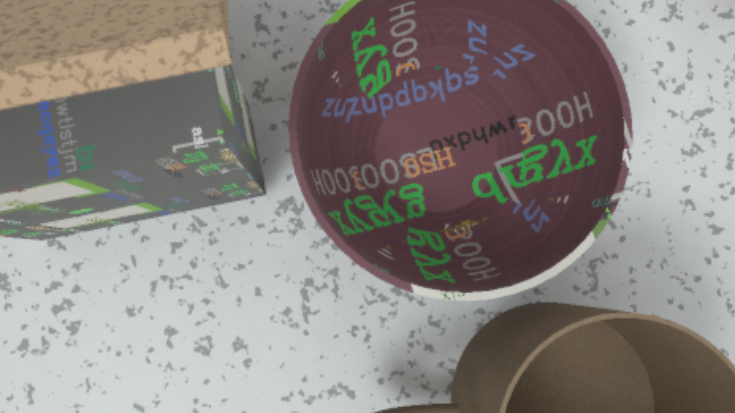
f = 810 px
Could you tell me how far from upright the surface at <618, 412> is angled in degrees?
90 degrees
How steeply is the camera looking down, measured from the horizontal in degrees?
85 degrees
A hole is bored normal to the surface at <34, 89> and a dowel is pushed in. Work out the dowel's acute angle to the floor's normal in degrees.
38 degrees
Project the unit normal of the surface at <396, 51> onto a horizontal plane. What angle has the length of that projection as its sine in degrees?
54 degrees
